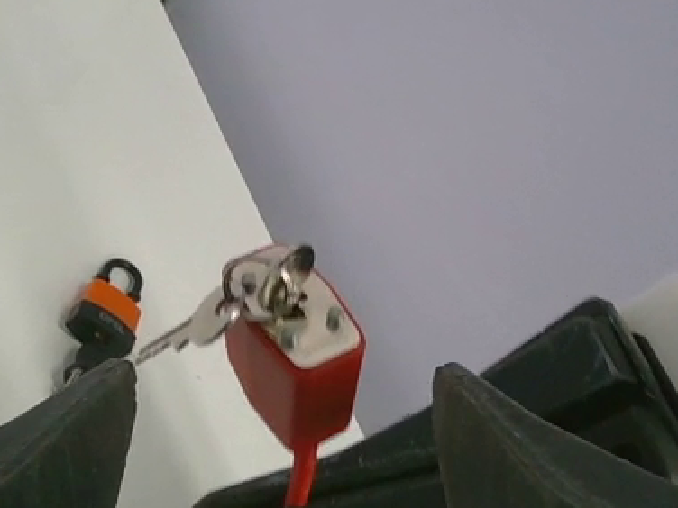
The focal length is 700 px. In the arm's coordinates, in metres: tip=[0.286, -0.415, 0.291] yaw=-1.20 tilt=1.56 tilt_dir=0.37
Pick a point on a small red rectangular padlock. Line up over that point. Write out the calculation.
Small red rectangular padlock: pixel (296, 362)
Where the gripper would land: (279, 380)
Offset right in the image: about -0.003 m
Offset up in the image: about -0.001 m
Image right, in the arm's axes = (cos(yaw), sin(yaw)) = (cos(-1.20), sin(-1.20)) = (0.362, -0.932)
Image up, in the arm's axes = (-sin(yaw), cos(yaw)) = (0.932, 0.362)
Move = offset right * image right + offset up * image up = -0.003 * (0.362, -0.932) + (-0.001) * (0.932, 0.362) = (-0.002, 0.002) m
Target = tip + move = (0.286, -0.415) + (-0.002, 0.002) = (0.284, -0.413) m
Distance to move = sqrt((-0.002)^2 + 0.002^2) = 0.003 m
Already lined up (within 0.02 m)? 0.003 < 0.02, so yes
